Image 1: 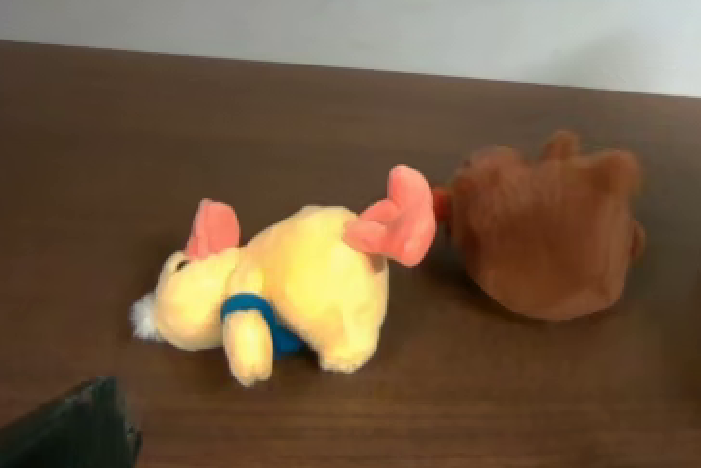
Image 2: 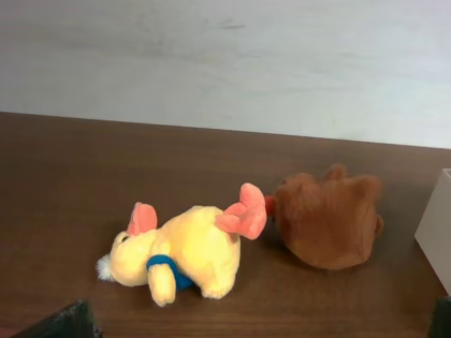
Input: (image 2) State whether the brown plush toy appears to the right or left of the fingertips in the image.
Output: right
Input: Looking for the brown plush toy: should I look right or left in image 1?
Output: right
